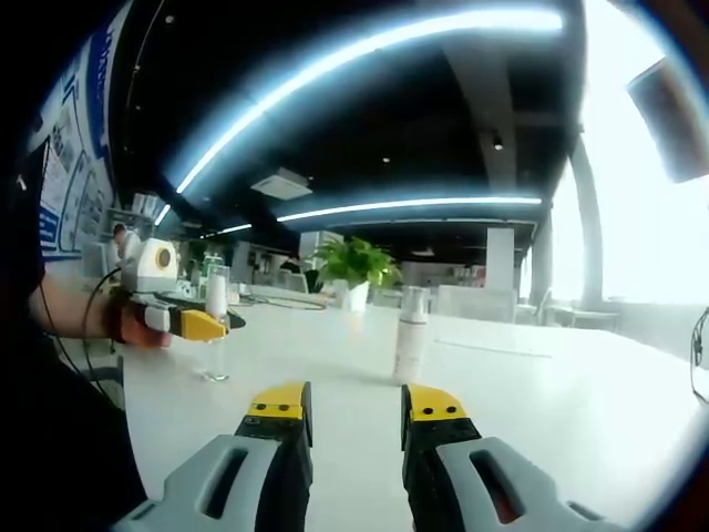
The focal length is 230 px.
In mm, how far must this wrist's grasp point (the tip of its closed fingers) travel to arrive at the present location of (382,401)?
116

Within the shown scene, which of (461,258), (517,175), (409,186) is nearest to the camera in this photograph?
(517,175)

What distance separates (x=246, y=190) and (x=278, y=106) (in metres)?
2.375

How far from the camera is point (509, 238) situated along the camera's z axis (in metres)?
4.565

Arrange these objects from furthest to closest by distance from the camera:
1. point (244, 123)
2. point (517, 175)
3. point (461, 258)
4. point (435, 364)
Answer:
1. point (461, 258)
2. point (517, 175)
3. point (244, 123)
4. point (435, 364)

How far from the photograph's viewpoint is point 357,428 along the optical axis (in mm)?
164

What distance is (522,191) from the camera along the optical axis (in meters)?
3.099

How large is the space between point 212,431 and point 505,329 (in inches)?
35.47

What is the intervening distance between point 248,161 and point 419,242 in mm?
4049

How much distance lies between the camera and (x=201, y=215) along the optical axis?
15.838 feet

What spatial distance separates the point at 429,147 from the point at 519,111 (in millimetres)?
1305

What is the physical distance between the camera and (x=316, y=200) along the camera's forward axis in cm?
447.9

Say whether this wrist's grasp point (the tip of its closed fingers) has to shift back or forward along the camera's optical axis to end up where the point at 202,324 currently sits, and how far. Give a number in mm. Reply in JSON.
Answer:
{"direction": "forward", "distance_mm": 41}

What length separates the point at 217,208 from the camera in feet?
15.452

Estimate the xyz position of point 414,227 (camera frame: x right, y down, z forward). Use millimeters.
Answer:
(1128, -1059, 5214)

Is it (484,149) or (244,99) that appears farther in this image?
(484,149)

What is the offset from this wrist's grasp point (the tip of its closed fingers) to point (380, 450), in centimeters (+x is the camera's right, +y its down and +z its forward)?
(0.0, 7.1, 0.7)

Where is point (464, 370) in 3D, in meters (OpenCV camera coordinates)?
(0.154, 0.150, 0.320)

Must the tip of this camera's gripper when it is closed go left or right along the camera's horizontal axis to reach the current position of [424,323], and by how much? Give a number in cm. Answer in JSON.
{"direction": "right", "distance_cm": 5.9}

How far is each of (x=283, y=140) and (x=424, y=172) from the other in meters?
2.111

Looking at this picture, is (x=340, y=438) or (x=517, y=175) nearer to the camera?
(x=340, y=438)

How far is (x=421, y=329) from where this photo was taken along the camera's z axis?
0.869 ft

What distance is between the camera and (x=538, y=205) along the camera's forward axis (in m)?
3.376

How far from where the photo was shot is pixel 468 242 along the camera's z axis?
525.9cm

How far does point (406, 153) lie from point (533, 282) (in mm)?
3738

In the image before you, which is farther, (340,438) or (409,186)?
(409,186)

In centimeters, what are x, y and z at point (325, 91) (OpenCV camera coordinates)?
(-42.4, -192.8, 190.2)
